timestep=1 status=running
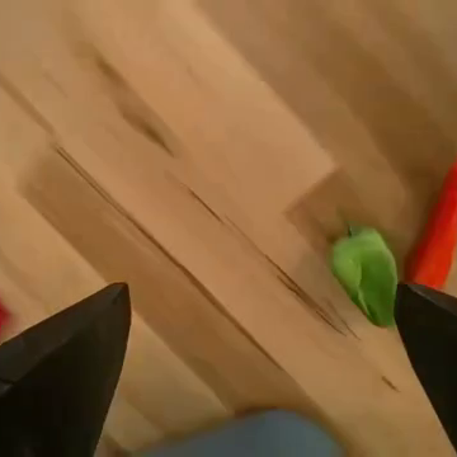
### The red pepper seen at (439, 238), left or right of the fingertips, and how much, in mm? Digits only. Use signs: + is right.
71

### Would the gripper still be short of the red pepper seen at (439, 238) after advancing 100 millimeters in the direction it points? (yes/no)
no

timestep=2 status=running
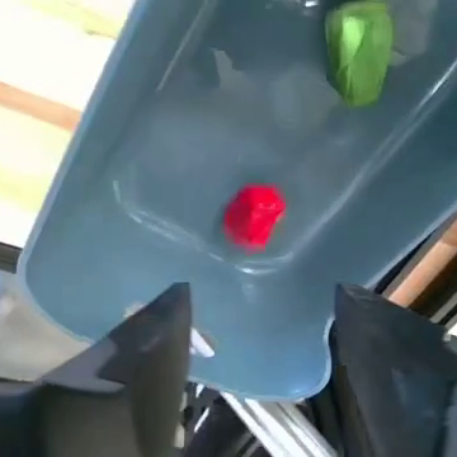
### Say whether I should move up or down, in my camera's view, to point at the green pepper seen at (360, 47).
up

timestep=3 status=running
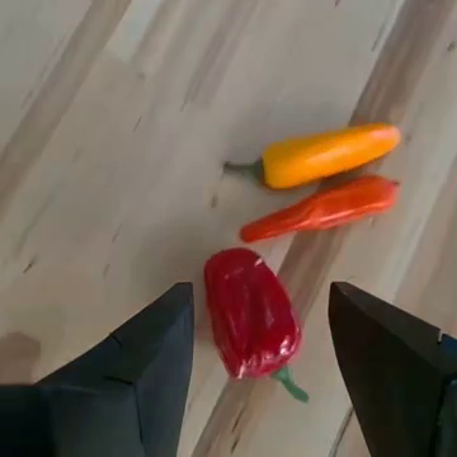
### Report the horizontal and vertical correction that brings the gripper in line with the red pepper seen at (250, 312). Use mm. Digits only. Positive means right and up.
[-5, -11]

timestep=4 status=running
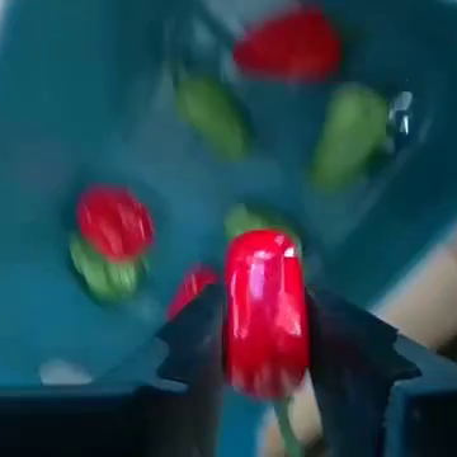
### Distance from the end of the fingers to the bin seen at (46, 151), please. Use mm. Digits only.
112

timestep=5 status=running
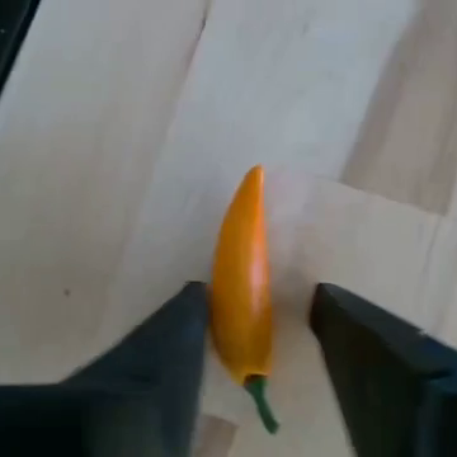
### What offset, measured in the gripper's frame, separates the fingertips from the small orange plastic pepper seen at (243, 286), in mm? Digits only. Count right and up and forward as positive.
[-8, 13, -16]

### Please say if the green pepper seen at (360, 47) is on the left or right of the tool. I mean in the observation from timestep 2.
right

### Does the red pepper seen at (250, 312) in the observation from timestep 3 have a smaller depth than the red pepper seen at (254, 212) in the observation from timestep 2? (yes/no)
yes

